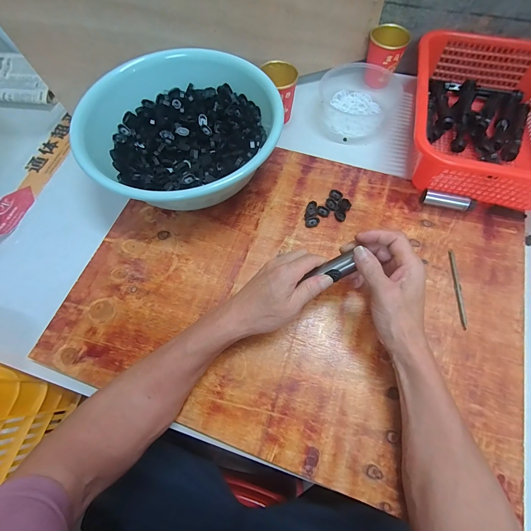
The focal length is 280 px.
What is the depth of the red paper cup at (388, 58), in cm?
55.5
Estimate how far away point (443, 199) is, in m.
0.43
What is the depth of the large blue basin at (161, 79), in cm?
46.0
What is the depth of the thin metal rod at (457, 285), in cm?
40.1
